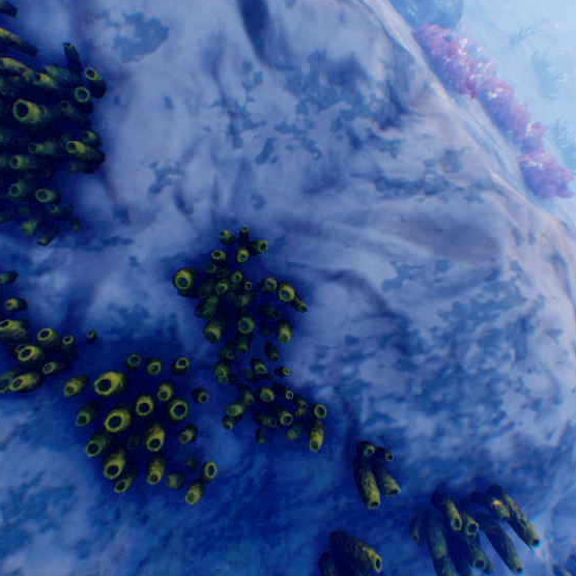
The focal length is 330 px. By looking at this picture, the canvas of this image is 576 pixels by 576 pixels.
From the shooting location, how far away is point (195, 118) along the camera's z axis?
10.8 feet

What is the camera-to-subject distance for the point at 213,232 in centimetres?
361

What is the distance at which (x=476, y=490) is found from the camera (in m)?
3.89

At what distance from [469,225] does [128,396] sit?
13.6 ft

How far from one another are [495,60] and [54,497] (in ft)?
78.9

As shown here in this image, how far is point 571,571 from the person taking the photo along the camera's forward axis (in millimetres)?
5244

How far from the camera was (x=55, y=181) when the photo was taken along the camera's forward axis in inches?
135

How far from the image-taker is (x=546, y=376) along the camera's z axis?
3625 millimetres

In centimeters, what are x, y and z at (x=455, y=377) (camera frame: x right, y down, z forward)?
(177, 94, 356)

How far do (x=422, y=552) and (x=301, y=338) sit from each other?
2.90 meters

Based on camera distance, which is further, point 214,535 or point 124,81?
point 214,535

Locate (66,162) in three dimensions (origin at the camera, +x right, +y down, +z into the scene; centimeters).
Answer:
(-227, -129, 333)

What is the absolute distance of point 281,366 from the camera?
3.74 m

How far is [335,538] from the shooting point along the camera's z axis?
360 cm

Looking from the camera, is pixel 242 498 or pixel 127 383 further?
pixel 242 498

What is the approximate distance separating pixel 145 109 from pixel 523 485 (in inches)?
231

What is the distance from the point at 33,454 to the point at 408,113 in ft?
18.1

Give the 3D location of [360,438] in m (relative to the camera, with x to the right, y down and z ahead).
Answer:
(0.78, 1.63, 3.67)

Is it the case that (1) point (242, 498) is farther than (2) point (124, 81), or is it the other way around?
(1) point (242, 498)

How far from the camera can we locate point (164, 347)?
3.69 metres

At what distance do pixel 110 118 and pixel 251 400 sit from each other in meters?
3.23
